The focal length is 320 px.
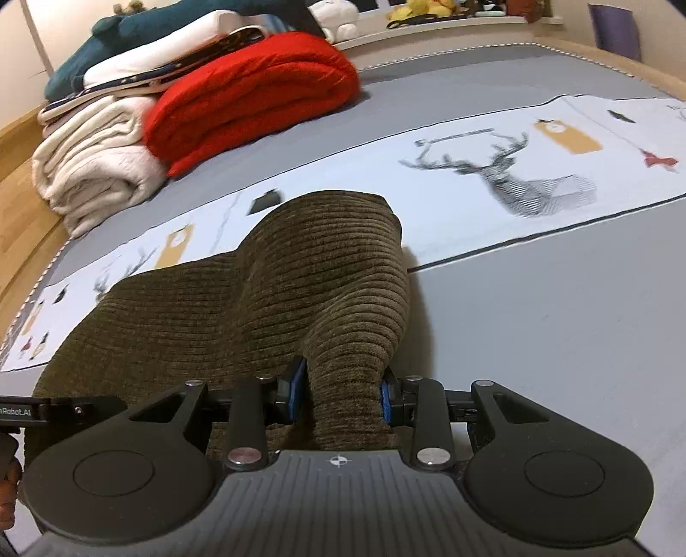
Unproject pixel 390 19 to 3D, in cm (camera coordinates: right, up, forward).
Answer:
(25.2, 134.0, 116.8)

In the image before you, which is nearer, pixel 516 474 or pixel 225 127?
pixel 516 474

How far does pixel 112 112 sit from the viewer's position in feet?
2.148

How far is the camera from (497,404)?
75 mm

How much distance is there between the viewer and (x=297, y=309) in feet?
0.470

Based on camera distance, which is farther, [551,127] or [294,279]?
[551,127]

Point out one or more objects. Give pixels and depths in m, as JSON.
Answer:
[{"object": "cream blanket", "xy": [94, 171], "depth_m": 0.693}, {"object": "folded red blanket", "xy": [253, 94], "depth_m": 0.642}]

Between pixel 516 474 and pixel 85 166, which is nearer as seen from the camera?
pixel 516 474

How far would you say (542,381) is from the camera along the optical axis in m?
0.153

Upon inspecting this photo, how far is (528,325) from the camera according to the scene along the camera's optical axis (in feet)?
0.595

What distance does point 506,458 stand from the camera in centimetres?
5.1

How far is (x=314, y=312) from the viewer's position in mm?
141

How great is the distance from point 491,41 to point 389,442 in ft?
4.754

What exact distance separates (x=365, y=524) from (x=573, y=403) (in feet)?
0.529

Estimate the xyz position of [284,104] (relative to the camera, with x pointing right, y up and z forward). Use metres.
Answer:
(-0.135, 0.444, 0.681)

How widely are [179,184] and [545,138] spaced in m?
0.814

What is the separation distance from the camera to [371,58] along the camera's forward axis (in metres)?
1.016
